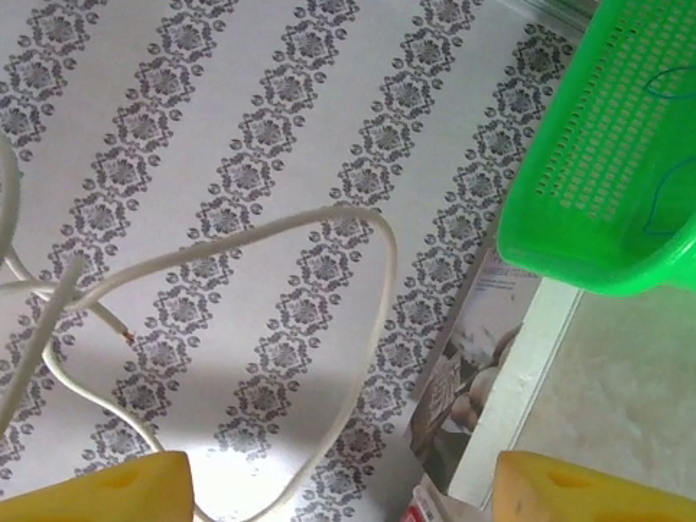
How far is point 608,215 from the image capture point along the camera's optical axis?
0.487m

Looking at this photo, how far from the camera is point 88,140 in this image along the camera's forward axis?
0.666 meters

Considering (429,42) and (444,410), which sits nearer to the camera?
(444,410)

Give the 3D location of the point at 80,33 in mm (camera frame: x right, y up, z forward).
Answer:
(-314, 267, 660)

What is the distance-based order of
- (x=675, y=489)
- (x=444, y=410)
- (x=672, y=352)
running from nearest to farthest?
(x=675, y=489) < (x=672, y=352) < (x=444, y=410)

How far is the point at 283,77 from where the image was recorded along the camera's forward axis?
691 millimetres

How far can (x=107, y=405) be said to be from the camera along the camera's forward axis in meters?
0.672

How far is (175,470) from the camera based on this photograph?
0.084 metres

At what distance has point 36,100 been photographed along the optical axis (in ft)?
2.153

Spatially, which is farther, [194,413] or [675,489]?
[194,413]

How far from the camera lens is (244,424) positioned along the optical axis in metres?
0.700

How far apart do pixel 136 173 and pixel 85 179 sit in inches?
2.32

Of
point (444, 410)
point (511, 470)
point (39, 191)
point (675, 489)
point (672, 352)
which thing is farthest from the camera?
point (39, 191)

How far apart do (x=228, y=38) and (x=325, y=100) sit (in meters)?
0.137

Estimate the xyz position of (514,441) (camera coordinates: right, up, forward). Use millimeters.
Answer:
(147, -160, 501)

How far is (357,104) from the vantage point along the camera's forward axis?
703 mm

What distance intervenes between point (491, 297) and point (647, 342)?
8.09 inches

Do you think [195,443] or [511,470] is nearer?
[511,470]

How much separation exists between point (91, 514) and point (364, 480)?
0.698 m

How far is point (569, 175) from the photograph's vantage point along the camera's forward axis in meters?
0.489

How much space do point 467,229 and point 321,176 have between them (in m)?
0.197

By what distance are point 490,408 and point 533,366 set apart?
54 mm

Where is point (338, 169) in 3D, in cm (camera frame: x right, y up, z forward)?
(-1.2, 11.3, 70.4)
